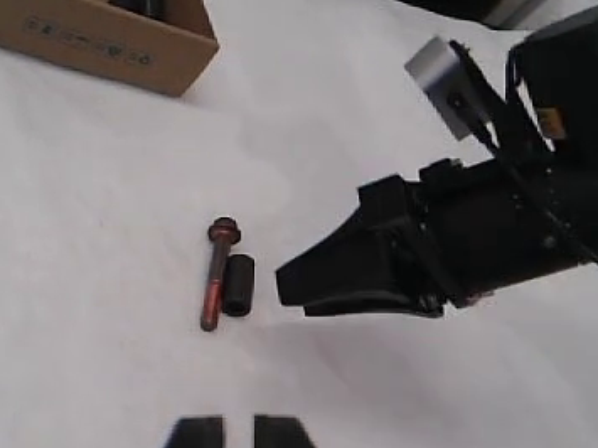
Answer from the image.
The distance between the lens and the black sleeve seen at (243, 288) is 45 cm.
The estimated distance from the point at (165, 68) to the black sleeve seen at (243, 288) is 15 cm.
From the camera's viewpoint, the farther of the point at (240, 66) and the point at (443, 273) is the point at (240, 66).
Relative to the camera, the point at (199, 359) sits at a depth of 43 cm.
